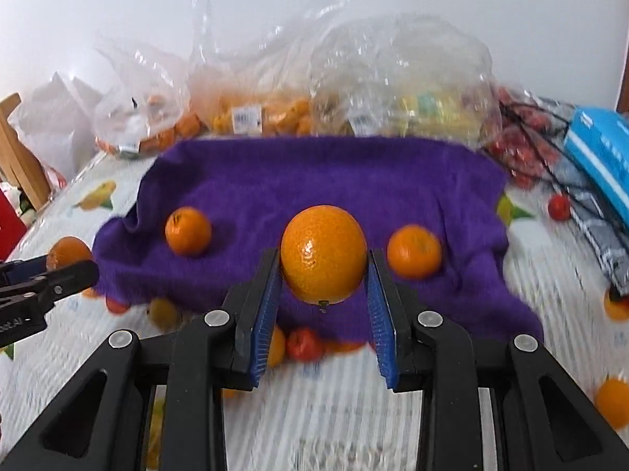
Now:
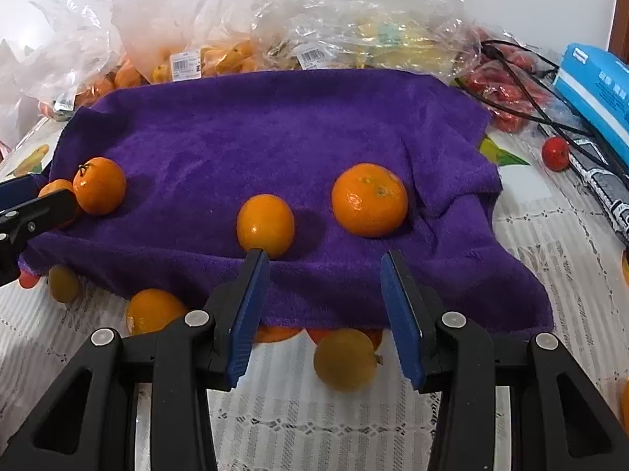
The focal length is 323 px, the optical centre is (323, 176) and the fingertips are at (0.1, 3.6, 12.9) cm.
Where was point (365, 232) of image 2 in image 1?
[411, 276]
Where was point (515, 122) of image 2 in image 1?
[528, 181]
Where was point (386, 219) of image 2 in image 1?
[426, 266]
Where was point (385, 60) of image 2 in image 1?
[424, 130]
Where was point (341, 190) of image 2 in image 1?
[395, 246]
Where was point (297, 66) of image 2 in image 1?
[349, 129]
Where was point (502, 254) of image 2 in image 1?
[506, 291]
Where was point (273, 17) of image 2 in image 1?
[330, 87]
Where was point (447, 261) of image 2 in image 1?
[467, 298]
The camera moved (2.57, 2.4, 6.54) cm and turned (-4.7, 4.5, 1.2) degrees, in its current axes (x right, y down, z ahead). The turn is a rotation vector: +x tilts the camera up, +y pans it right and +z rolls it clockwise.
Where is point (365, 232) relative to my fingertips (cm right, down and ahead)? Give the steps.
Same point in image 1: (411, 276)
Lens distortion: too large to triangulate
Estimated depth ≈ 16.9 cm
Right of the camera = (x - centre x) · depth / focal length = (365 - 323) · 16.9 / 323 = 2.2 cm
Down from the camera = (y - centre y) · depth / focal length = (232 - 176) · 16.9 / 323 = 2.9 cm
From the fingertips = (right, down, depth) - fingertips = (2.2, 2.9, 16.9) - (0.1, 3.6, 12.9) = (2.1, -0.7, 4.0) cm
Between the fingers? no
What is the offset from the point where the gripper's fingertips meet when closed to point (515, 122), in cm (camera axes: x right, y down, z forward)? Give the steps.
Same point in image 1: (528, 181)
Lens distortion: too large to triangulate
Estimated depth ≈ 24.8 cm
Right of the camera ≈ 17.1 cm
Down from the camera ≈ -4.8 cm
From the fingertips = (right, down, depth) - fingertips = (17.1, -4.8, 24.8) - (0.1, 3.6, 12.9) = (17.0, -8.4, 11.9) cm
Between the fingers? no
